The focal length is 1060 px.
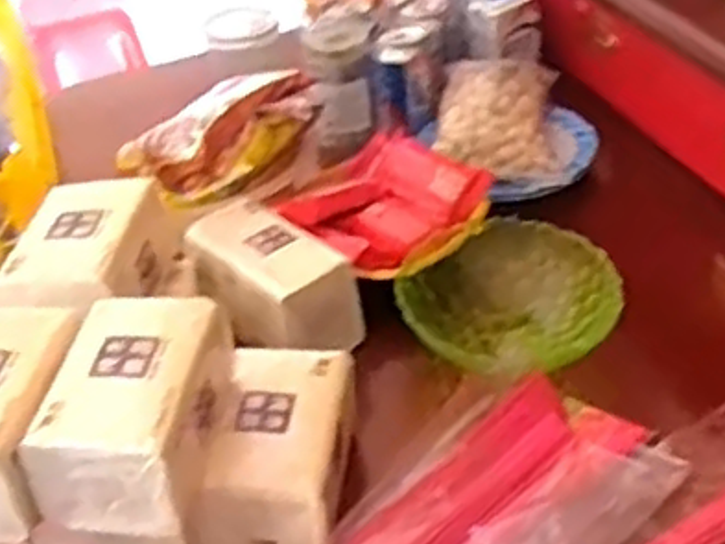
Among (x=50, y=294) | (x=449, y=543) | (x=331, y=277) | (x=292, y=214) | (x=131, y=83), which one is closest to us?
(x=449, y=543)

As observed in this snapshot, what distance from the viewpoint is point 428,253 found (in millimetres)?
860

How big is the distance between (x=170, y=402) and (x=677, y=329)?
57.7 centimetres

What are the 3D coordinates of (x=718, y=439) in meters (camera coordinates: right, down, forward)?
(0.237, 0.112, 0.711)

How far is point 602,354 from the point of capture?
1.024m

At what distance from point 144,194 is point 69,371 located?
19.4cm

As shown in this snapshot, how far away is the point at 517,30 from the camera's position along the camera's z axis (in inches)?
43.68

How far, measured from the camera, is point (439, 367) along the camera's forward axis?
32.62 inches

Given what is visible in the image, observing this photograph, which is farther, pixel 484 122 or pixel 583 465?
pixel 484 122

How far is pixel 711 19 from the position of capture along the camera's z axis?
1159 millimetres

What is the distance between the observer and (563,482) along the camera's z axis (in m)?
0.682

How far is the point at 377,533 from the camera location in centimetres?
64.9

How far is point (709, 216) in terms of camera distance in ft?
3.295

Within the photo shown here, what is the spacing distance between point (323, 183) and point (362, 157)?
0.170 ft

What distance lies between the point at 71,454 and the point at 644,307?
620 mm

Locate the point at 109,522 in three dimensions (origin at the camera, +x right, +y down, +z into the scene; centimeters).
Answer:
(-14.6, 14.5, 60.7)

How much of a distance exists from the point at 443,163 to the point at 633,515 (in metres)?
0.380

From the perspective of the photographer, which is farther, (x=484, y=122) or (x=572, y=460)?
(x=484, y=122)

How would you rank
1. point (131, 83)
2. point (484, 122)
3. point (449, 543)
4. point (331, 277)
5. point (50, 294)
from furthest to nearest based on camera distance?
point (131, 83) > point (484, 122) > point (331, 277) > point (50, 294) > point (449, 543)

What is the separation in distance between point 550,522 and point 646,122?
1.653 feet

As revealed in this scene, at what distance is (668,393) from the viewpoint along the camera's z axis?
1.023 metres

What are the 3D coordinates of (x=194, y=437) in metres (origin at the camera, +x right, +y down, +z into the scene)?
(-0.106, 0.105, 0.667)

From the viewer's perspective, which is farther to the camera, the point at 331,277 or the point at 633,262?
the point at 633,262
